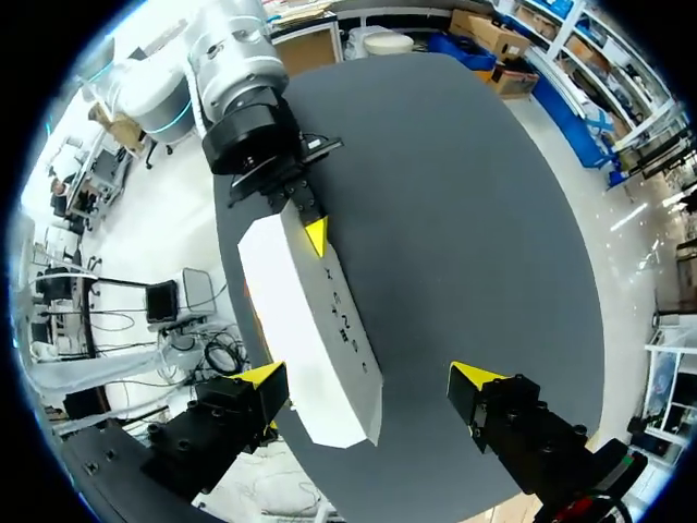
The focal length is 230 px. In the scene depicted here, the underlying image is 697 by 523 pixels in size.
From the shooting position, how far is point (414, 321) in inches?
12.91

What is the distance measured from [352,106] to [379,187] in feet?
0.725

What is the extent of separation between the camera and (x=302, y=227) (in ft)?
0.678

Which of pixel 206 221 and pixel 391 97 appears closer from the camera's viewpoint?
pixel 391 97

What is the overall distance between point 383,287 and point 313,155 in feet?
0.682

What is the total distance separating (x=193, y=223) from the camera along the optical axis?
1.149 metres

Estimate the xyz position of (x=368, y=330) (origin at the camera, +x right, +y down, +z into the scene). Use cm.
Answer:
(0.6, 7.6, 32.9)

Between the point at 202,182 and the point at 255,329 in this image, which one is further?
the point at 202,182

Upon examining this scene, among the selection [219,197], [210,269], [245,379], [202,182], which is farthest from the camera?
[202,182]

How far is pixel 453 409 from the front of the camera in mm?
308

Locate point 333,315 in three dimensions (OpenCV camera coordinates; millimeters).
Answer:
(-28, 34, 207)

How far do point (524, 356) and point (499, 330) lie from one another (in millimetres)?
79

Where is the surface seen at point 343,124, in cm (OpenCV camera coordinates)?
(-4.2, -30.1, 37.5)

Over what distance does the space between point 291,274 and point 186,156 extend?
2044 mm

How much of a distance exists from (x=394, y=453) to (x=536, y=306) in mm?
353

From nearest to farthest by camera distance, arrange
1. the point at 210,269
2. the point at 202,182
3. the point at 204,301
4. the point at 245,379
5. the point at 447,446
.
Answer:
the point at 245,379 → the point at 447,446 → the point at 204,301 → the point at 210,269 → the point at 202,182

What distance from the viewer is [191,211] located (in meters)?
1.166

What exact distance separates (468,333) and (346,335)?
0.674 ft

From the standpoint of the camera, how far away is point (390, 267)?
33.9 cm

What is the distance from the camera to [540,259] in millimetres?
328

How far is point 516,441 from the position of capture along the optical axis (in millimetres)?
44

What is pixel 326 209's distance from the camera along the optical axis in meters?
0.354

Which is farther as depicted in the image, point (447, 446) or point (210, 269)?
point (210, 269)
